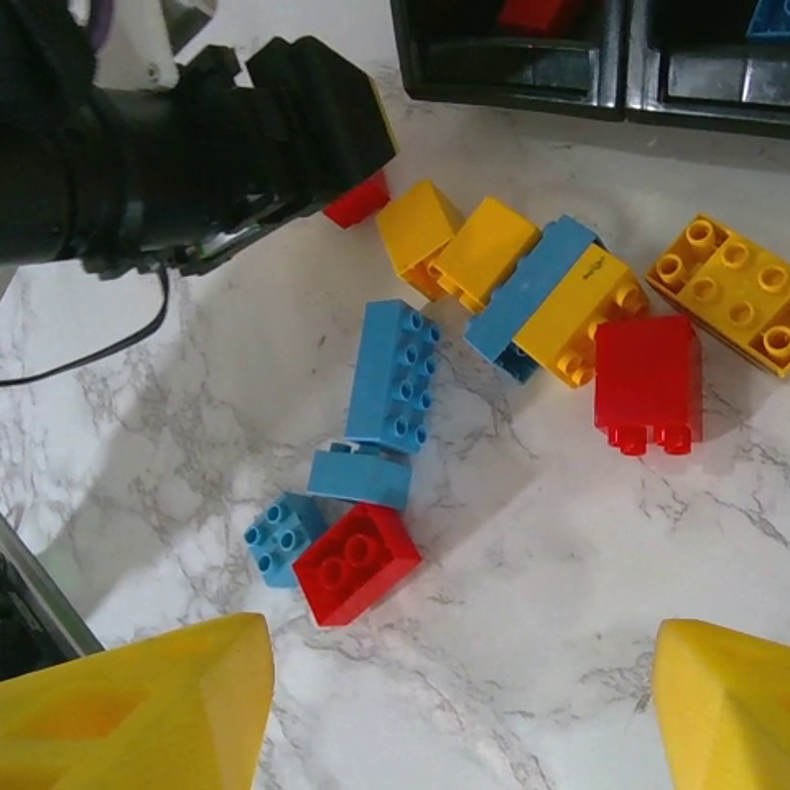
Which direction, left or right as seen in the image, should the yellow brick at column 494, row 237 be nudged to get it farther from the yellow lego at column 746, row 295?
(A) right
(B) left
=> B
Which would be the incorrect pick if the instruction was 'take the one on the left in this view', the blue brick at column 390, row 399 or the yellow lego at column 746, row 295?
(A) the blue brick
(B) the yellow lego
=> B
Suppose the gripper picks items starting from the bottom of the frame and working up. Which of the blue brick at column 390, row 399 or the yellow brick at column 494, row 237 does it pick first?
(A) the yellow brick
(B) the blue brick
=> B
